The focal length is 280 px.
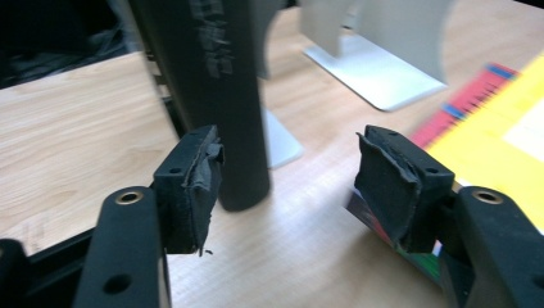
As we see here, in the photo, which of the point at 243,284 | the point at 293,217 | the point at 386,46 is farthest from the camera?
the point at 386,46

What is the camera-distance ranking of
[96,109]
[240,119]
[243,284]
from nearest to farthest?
[240,119]
[243,284]
[96,109]

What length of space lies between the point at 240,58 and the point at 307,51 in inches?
9.20

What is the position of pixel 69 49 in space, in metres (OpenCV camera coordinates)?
(-1.046, -0.543, 1.429)

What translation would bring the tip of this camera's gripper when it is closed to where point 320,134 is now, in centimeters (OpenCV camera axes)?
(3.1, -1.9, 12.5)

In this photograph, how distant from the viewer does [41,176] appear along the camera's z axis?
0.703 feet

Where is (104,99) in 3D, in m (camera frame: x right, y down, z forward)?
(-0.169, -0.055, 0.278)

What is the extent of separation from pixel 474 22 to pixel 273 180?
375mm

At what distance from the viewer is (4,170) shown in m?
0.219

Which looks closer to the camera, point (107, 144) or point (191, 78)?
point (191, 78)

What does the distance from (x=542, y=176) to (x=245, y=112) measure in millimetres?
136

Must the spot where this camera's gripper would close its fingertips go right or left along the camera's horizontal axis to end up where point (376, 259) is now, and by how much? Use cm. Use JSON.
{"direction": "right", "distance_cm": 5.2}

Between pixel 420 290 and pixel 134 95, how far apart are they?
0.951 ft

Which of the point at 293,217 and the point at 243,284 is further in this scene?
the point at 293,217

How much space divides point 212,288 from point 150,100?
7.70 inches

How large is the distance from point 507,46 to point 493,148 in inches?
11.37

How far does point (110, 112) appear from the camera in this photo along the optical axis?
0.265 meters

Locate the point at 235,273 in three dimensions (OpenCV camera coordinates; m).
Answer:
(-0.021, 0.069, 0.161)

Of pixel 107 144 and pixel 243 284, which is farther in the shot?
pixel 107 144

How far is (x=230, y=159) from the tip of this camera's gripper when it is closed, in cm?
5.3

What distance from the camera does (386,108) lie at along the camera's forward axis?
25.4 centimetres

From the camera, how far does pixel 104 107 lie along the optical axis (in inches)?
10.63

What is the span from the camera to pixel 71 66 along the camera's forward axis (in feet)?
4.941

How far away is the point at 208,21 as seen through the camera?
0.318 feet

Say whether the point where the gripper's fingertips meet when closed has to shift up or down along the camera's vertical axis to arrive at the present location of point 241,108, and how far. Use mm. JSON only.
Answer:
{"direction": "up", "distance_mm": 24}

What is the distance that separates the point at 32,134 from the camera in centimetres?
24.6

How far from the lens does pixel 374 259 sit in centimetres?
16.4
